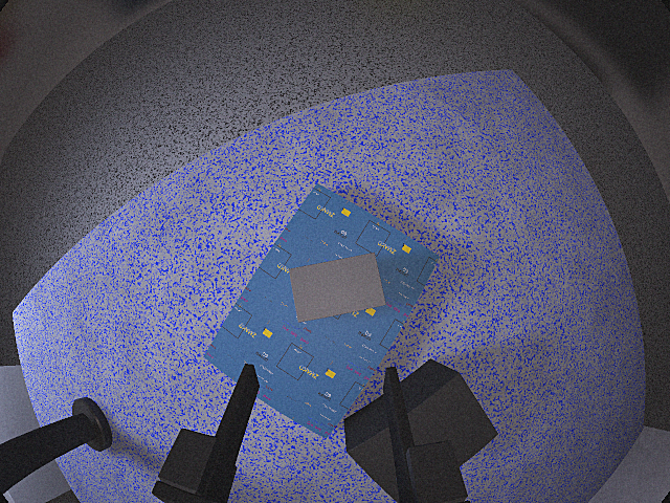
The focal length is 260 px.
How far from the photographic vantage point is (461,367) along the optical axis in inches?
9.47

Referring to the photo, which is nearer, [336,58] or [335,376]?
[335,376]

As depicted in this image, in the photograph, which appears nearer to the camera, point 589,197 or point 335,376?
point 335,376

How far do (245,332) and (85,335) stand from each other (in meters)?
0.294

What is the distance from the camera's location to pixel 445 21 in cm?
149.6

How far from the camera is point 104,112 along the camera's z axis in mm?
1287

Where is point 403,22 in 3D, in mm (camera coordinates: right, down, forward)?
(560, -1869, 1449)

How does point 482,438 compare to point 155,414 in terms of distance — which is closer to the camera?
point 482,438

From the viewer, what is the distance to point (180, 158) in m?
1.142

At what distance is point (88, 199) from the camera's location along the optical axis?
1.106 meters

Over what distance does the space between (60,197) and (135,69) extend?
4.269 feet

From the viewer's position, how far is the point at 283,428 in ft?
0.743

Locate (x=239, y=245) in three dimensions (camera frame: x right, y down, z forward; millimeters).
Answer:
(-106, -6, 270)

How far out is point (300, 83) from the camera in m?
1.247

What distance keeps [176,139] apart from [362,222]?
1.444 meters

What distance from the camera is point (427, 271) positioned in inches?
9.58

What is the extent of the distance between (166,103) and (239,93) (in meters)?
0.561
